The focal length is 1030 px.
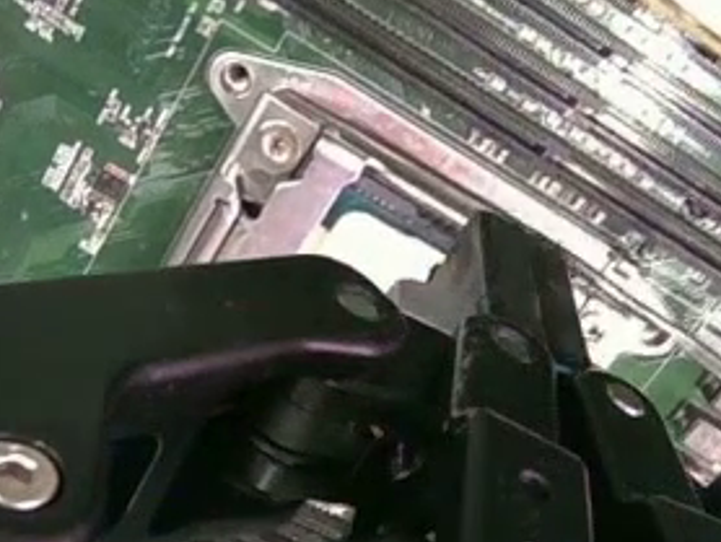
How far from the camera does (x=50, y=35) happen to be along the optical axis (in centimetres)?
18.8

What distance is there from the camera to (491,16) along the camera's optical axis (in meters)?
0.18

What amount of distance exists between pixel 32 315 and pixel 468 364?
4.6cm

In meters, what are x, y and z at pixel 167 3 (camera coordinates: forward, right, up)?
(0.185, -0.033, 0.047)

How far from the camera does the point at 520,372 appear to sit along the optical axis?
0.377ft

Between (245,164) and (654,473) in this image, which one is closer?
(654,473)

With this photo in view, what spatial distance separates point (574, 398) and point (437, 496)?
34 millimetres

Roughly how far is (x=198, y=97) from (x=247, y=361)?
0.10 meters

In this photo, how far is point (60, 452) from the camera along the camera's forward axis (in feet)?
0.25

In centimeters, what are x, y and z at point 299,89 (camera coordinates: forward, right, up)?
(18.7, -1.1, 3.2)

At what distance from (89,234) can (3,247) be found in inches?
0.67

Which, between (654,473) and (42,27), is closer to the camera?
(654,473)

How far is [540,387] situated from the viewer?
114 millimetres

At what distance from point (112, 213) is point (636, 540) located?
132 millimetres

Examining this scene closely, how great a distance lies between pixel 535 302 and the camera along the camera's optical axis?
137 mm

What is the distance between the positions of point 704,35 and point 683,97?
11 mm

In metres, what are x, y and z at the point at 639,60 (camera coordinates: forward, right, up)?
(0.182, 0.050, 0.037)

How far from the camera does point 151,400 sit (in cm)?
8.9

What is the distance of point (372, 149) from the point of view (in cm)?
18.8

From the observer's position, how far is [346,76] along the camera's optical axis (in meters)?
0.19
